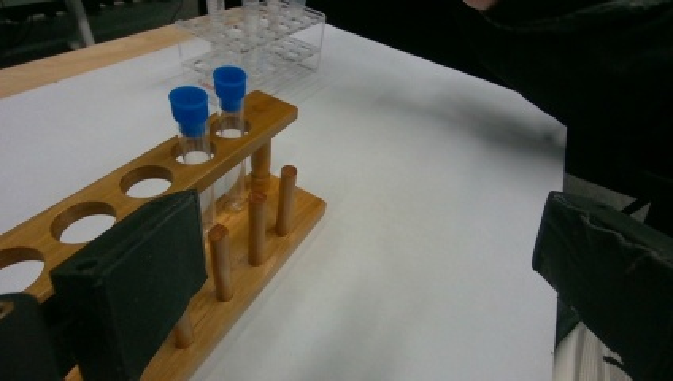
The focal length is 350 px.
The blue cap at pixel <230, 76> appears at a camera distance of 0.173 m.
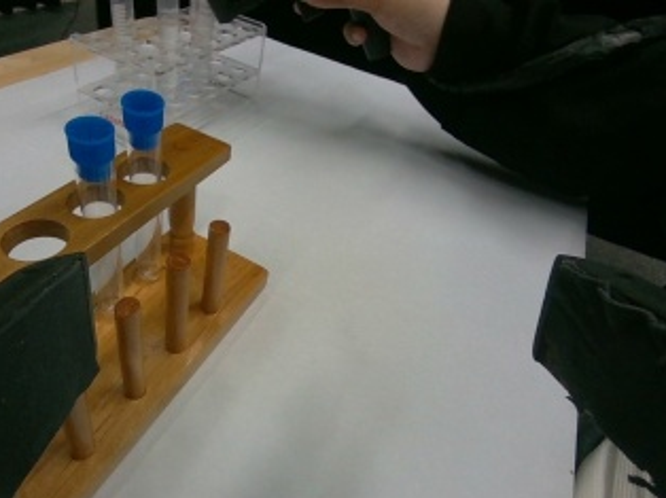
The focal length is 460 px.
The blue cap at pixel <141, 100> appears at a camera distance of 0.179 m.
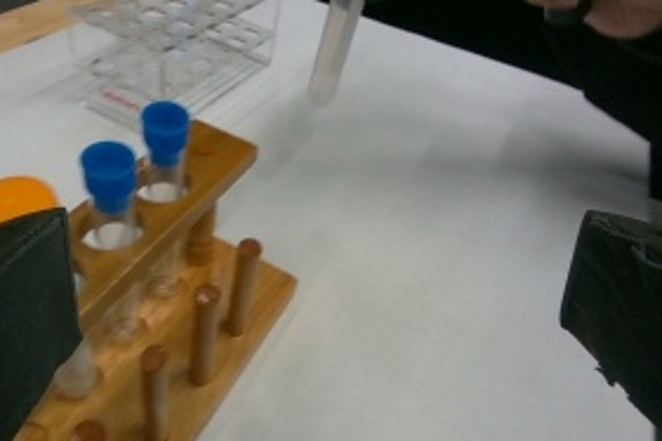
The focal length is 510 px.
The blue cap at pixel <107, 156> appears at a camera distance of 0.154 m.
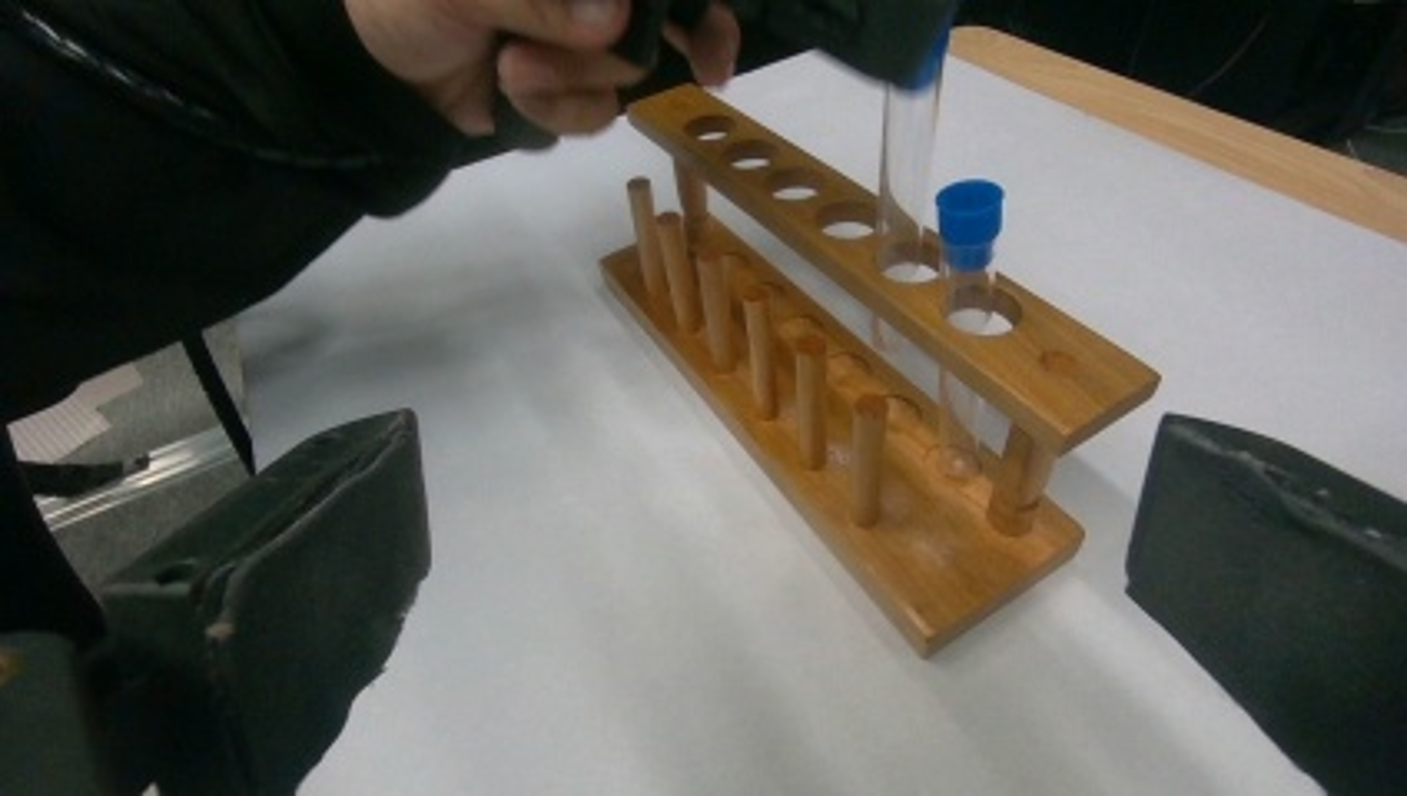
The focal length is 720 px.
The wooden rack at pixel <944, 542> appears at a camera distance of 0.236 m.
